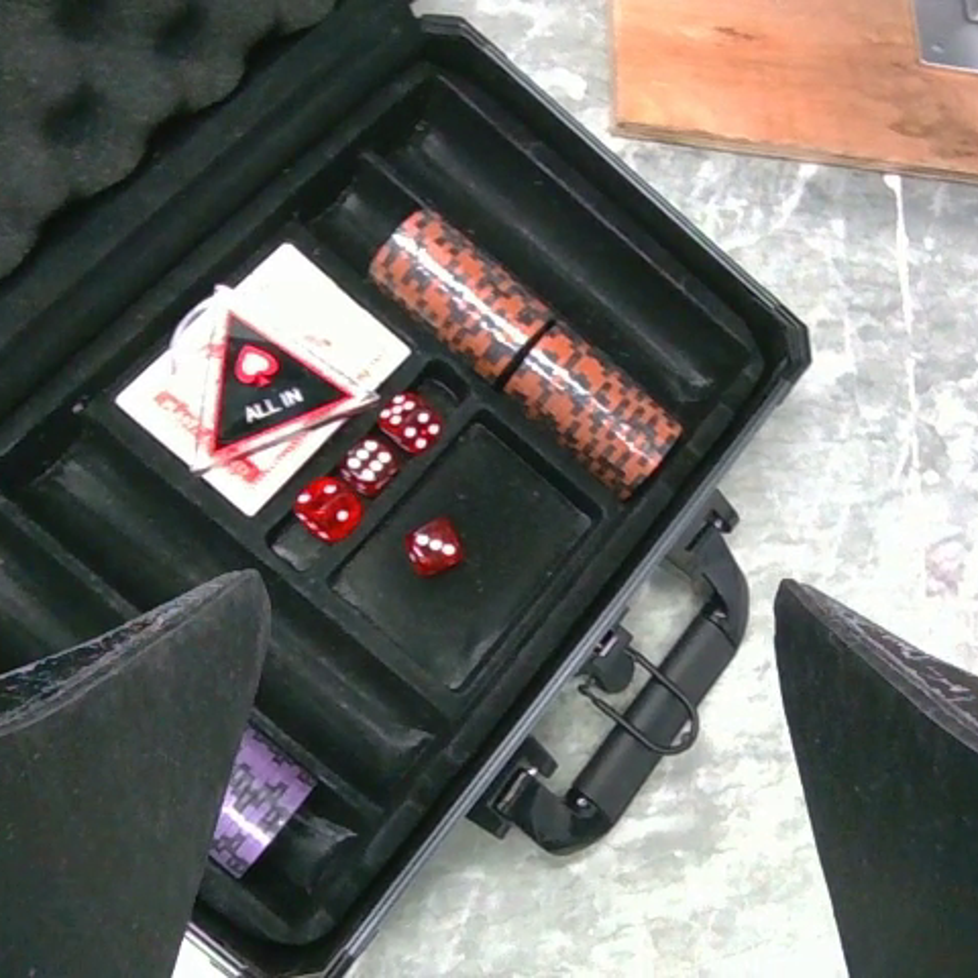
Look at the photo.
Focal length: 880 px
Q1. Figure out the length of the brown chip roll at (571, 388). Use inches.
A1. 2.6 in

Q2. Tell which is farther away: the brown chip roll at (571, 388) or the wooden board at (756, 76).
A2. the wooden board

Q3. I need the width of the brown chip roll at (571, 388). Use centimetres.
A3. 3.6 cm

